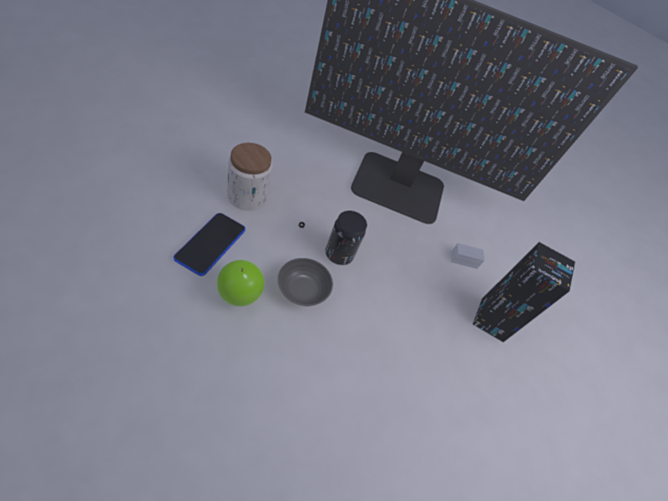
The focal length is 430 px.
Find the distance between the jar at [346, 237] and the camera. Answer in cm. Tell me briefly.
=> Somewhere near 82.1 centimetres.
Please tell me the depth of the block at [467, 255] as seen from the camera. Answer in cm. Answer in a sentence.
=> Its depth is about 94.7 centimetres.
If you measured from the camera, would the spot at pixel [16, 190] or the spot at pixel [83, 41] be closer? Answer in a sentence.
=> The spot at pixel [16, 190] is nearer.
